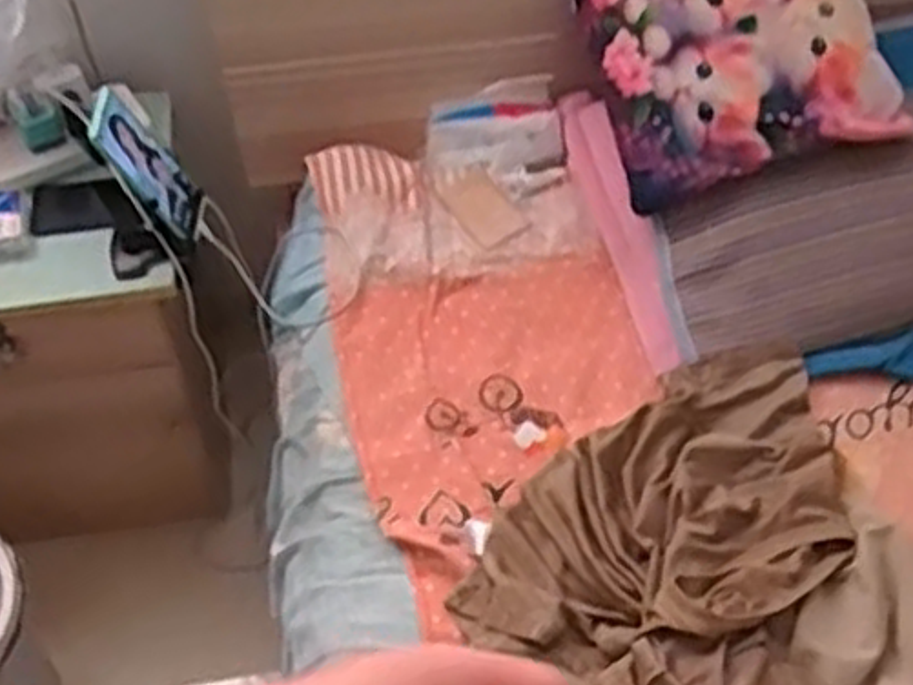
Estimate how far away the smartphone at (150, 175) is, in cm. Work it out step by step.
Edges: (93, 101), (196, 228)
True size parallel to the image plane ≈ 18.4 cm
Apparent size = √((196 − 93)² + (228 − 101)²) = 164 px
Focal length ≈ 1170 px
Depth = focal length × true size / apparent size = 1170 × 18.4 / 164 = 131.3 cm
